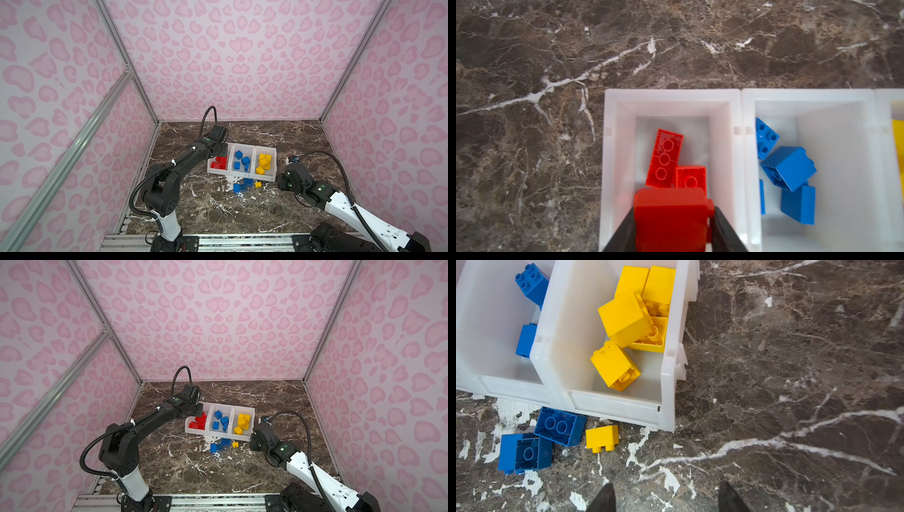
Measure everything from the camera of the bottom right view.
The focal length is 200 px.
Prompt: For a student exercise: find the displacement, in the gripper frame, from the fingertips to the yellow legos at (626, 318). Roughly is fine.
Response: left by 0.03 metres, up by 0.05 metres, forward by 0.13 metres

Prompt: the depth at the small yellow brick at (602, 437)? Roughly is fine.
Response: 0.22 metres

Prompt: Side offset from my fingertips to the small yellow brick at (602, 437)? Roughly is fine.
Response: left by 0.07 metres

